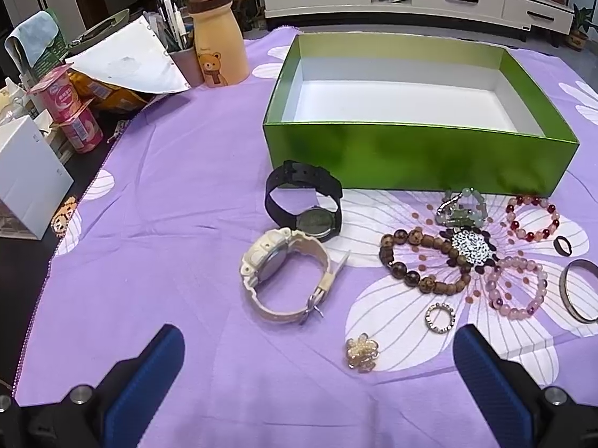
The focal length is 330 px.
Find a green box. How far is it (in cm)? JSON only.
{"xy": [371, 83], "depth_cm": 39.6}
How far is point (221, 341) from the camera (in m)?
0.217
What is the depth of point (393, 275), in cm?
23.6
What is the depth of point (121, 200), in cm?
30.6
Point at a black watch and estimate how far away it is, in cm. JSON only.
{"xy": [318, 223], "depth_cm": 26.5}
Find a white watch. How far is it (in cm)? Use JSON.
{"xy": [268, 254], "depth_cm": 21.4}
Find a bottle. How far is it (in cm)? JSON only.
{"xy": [220, 52], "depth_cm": 38.5}
